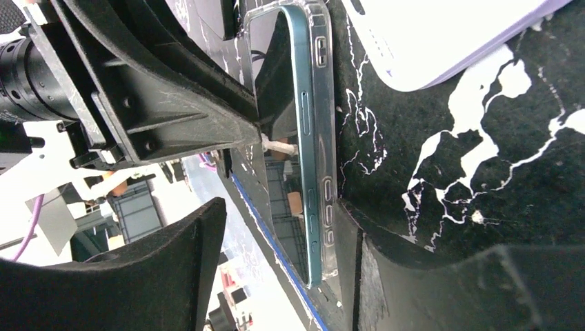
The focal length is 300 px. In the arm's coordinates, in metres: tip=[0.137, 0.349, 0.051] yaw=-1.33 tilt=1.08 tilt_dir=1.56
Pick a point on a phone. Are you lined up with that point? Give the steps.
Phone: pixel (287, 41)
Where the gripper would land if lowered straight down: (303, 193)
Gap right in the image ≈ -0.023 m
Gap up in the image ≈ 0.070 m
Image right, in the arm's axes = (cos(yaw), sin(yaw)) = (cos(-1.33), sin(-1.33)) = (0.238, -0.971)
Image up, in the arm's axes = (-sin(yaw), cos(yaw)) = (0.971, 0.238)
Move = gap right × image right + gap up × image up = -0.023 × (0.238, -0.971) + 0.070 × (0.971, 0.238) = (0.062, 0.039) m
Target = tip + move = (0.137, 0.349) + (0.062, 0.039) = (0.199, 0.388) m
Distance to move = √(0.062² + 0.039²) = 0.073 m
Lined up (within 0.02 m)? 0.073 ≥ 0.02, so no
